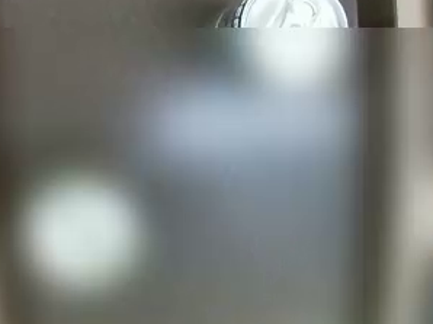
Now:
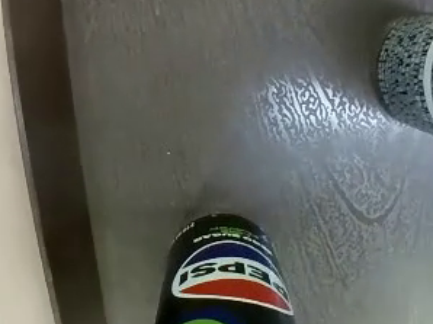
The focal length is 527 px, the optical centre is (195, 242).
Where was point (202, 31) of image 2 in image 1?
[83, 25]
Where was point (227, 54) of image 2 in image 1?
[99, 40]
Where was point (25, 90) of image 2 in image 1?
out of view
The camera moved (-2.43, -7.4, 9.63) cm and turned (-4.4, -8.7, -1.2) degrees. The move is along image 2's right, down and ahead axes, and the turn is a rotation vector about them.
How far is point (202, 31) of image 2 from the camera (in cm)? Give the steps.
In image 1: (83, 25)
Lens distortion: too large to triangulate
Estimated depth ≈ 21.4 cm
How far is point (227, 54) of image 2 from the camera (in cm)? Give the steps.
In image 1: (99, 40)
Lens distortion: too large to triangulate
Estimated depth ≈ 21.7 cm
